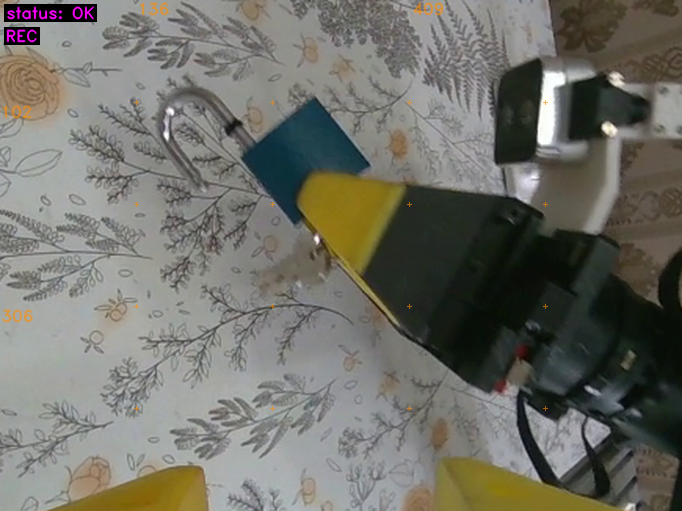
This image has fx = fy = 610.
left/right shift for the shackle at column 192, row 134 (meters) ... 0.061 left
